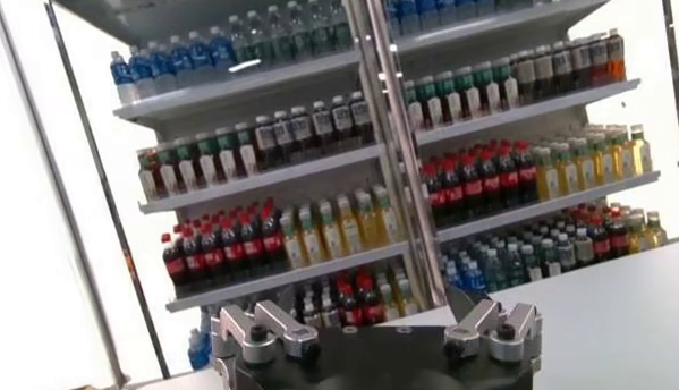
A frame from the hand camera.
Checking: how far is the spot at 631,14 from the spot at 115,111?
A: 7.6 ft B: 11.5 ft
A
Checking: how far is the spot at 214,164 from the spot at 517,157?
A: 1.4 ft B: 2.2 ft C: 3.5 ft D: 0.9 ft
C
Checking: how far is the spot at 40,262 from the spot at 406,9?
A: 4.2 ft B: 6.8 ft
B
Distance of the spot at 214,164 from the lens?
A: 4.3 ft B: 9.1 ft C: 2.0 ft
A
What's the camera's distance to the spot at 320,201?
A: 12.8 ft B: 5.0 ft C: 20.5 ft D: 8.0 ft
B
